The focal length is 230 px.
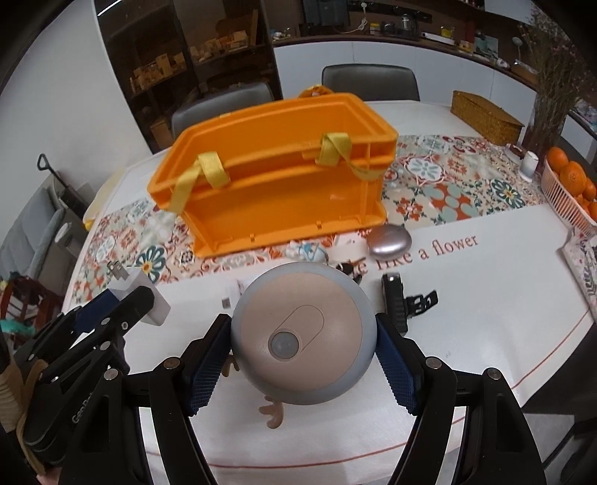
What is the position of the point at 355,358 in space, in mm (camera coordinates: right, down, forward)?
(22, 43, 89)

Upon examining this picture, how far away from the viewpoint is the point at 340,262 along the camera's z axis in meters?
0.297

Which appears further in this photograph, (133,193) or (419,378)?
(133,193)

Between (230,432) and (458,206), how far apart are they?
0.471 meters

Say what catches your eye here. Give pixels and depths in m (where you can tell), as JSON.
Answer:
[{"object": "crate", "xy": [269, 175], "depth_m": 0.232}, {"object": "adapter", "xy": [159, 309], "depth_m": 0.152}, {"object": "round grey-and-tan lamp toy", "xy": [302, 336], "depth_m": 0.091}, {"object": "woven box", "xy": [484, 115]}]

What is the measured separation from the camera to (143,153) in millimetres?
1322

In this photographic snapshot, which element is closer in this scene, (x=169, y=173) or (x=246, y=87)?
(x=169, y=173)

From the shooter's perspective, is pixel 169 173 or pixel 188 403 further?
pixel 169 173

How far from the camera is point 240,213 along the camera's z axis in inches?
11.19

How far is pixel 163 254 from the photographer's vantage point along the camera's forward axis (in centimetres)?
35.4

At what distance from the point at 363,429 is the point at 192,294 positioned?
0.909ft

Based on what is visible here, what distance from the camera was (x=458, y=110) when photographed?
21.35 inches

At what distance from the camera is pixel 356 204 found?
11.62 inches

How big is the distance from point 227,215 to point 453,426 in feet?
1.231

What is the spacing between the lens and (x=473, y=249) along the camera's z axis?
0.911ft

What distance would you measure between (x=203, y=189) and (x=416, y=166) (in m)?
0.393

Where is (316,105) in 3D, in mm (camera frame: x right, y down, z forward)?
(23, -248, 317)

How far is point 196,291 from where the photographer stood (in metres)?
0.302
